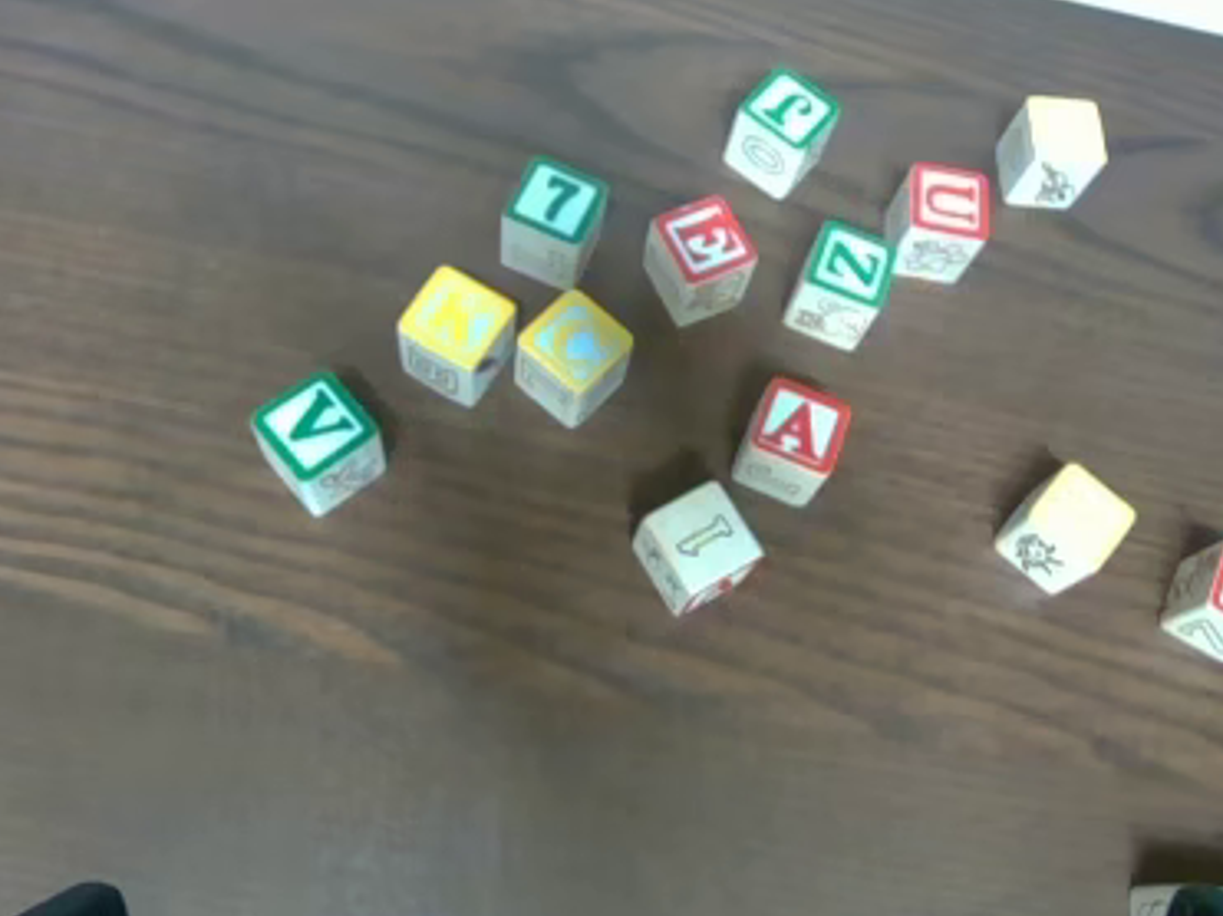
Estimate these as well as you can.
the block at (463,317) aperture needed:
3 centimeters
